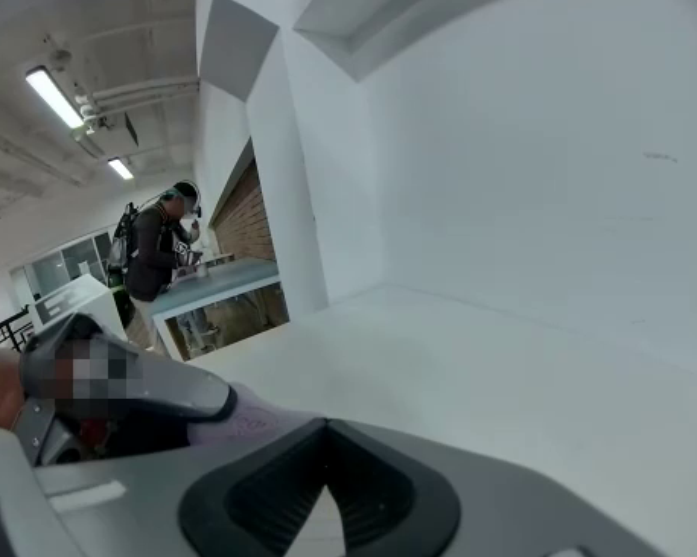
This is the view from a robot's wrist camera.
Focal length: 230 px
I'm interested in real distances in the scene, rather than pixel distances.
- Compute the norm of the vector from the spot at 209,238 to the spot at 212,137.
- Straight-line distance, the spot at 209,238 to the spot at 212,137: 303.5 cm.
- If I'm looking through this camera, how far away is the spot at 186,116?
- From the viewpoint of this photo, the spot at 186,116 is 274.5 cm away.
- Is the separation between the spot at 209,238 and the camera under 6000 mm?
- Yes
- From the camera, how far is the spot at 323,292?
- The distance between the lens and the spot at 323,292 is 58.0 cm.
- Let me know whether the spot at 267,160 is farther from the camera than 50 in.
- No
